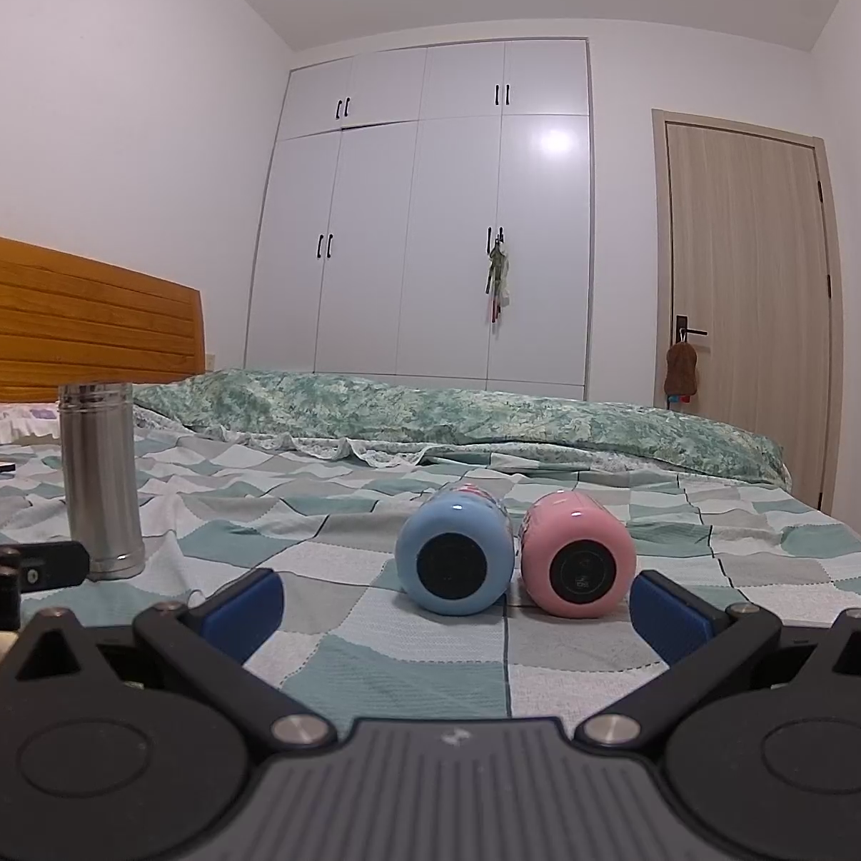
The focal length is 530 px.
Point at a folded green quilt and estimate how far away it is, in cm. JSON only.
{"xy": [457, 416], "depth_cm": 118.2}
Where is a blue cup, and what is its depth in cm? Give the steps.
Pixel: (454, 550)
Edge pixels: (395, 549), (514, 549)
Size in pixels = 514 − 395 = 119 px
Actual size ≈ 7.9 cm
Distance = focal length × actual size ÷ size in pixels = 530 × 7.9 ÷ 119 = 35.2 cm
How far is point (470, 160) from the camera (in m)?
2.271
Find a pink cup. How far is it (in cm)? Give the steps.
Pixel: (575, 552)
Edge pixels: (520, 554), (635, 554)
Size in pixels = 635 − 520 = 115 px
Actual size ≈ 7.9 cm
Distance = focal length × actual size ÷ size in pixels = 530 × 7.9 ÷ 115 = 36.4 cm
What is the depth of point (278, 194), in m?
2.508
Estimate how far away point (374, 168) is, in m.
2.378
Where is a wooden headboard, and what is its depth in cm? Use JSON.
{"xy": [28, 320], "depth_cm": 121.6}
